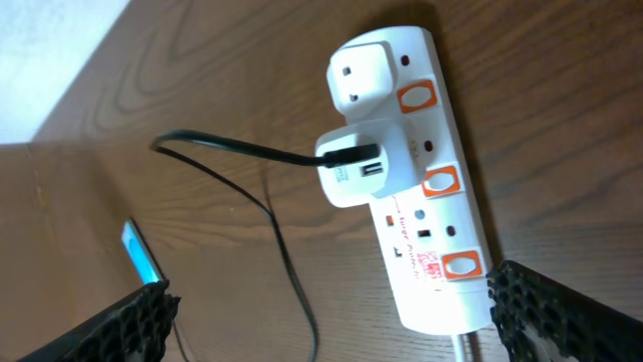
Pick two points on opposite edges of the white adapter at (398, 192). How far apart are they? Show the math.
True size ≈ 20.6 cm
Edges: (358, 38), (435, 333)
Size in the image = sqrt((435 - 358)^2 + (333 - 38)^2) = 305 px
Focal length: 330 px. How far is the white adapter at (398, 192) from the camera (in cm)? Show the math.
Depth = focal length * true size / size in the image = 330 * 20.6 / 305 = 22.3 cm
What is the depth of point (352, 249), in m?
0.285
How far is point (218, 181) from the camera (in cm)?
39.1
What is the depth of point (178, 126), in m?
0.426
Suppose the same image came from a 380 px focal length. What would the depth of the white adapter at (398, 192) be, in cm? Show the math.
Depth = focal length * true size / size in the image = 380 * 20.6 / 305 = 25.7 cm
